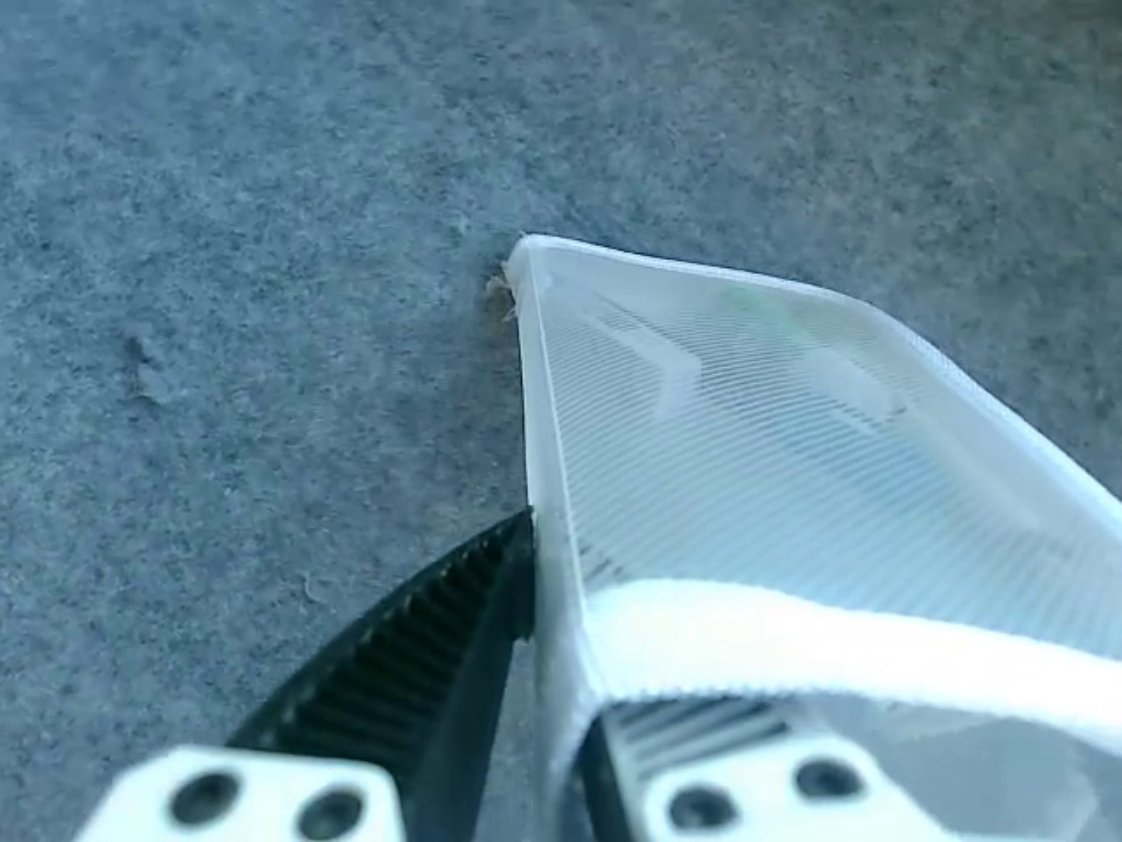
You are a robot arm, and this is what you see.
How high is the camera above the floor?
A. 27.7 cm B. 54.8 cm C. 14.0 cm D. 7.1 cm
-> A
